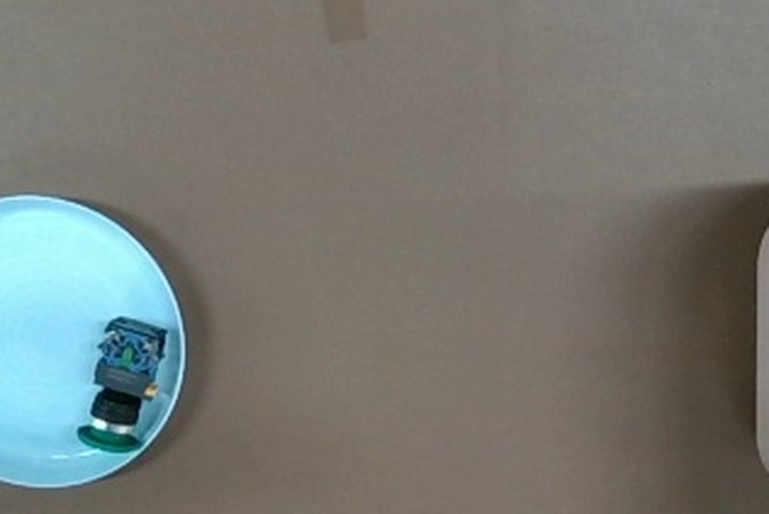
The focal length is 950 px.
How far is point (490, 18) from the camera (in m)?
0.560
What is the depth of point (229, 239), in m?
0.588
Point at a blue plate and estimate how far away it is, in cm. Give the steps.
Position in the image: (8, 291)
Edge pixels: (37, 198), (37, 485)
Apparent span = 485 - 198 = 287 px
Real span ≈ 18.3 cm
Depth = focal length * real span / apparent span = 950 * 18.3 / 287 = 60.6 cm
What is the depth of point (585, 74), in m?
0.563
